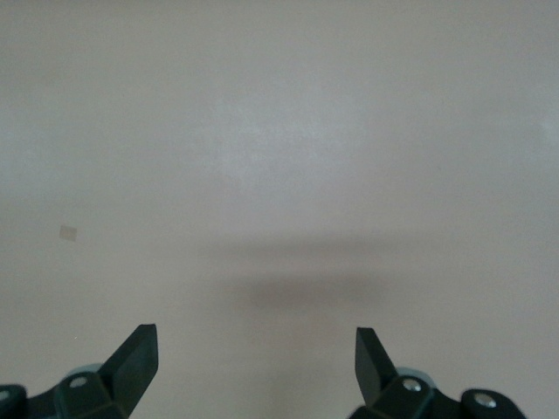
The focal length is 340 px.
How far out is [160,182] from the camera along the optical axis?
586mm

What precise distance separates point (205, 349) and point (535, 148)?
67.7cm

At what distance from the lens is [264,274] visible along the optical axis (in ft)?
1.961

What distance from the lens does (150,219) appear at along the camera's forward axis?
592 millimetres

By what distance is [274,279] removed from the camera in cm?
59.8

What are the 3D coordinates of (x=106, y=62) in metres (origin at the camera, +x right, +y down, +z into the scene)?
(-0.297, -0.253, 0.570)

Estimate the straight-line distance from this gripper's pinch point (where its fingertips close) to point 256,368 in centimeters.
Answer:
50.4

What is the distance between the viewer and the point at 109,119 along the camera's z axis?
57.8 cm

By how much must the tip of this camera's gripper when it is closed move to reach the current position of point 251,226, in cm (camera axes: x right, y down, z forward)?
(-4.3, -3.2, 42.7)

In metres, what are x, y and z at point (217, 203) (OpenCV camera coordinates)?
(-0.112, -0.012, 0.588)

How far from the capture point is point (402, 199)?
0.584m

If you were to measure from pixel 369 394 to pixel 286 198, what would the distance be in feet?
1.534

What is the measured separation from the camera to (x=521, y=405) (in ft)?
1.997

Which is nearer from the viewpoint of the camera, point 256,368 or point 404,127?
point 404,127

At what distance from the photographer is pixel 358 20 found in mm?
560

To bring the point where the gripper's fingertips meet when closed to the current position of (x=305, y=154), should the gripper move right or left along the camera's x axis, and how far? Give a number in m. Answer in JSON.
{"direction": "right", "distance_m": 0.051}

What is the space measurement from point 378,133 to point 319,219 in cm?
17.8

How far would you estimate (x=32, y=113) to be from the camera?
57.9 centimetres

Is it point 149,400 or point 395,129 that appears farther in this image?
point 149,400

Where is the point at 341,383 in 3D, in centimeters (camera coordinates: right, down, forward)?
(11.0, 31.5, 61.2)

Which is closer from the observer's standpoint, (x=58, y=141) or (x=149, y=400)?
(x=58, y=141)

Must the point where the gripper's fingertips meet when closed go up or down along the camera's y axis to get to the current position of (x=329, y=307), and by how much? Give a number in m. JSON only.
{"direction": "down", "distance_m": 0.113}

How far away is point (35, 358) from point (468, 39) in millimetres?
949

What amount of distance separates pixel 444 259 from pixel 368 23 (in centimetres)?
42.5

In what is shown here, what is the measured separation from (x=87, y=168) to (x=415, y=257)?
59.4cm
